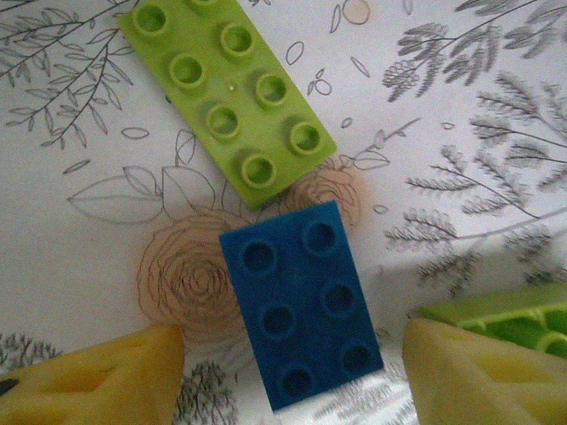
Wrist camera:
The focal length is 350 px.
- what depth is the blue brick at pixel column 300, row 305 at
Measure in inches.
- 3.4 in.
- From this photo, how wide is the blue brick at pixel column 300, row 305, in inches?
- 1.2 in.
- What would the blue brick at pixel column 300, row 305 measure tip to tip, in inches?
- 1.8 in.
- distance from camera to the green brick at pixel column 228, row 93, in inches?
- 3.7 in.
